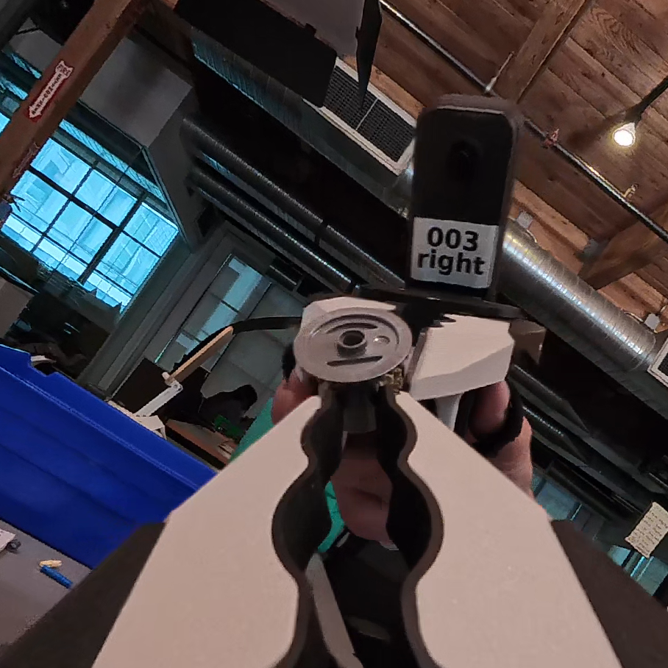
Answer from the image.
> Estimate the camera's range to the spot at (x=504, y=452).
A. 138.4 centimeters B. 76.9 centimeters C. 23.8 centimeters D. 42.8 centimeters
C
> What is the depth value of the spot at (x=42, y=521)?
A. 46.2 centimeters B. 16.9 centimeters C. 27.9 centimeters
A
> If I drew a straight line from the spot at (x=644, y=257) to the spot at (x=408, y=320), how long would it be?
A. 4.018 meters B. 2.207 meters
A
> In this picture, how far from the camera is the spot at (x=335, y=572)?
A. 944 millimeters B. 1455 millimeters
B
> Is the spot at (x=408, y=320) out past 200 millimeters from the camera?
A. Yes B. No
A
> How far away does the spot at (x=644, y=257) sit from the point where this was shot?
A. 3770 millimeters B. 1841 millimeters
A
